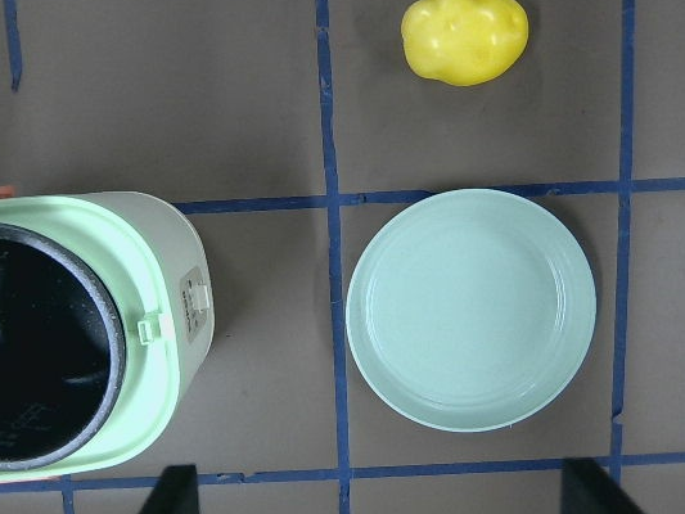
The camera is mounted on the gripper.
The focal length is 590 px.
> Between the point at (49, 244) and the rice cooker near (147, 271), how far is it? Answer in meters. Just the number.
0.052
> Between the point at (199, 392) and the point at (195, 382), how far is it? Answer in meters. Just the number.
0.010
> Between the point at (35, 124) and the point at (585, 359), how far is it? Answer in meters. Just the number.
0.498
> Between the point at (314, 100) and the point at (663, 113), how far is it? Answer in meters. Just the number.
0.282
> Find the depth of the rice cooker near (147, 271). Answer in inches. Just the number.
13.1
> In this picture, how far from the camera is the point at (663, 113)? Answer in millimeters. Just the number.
479
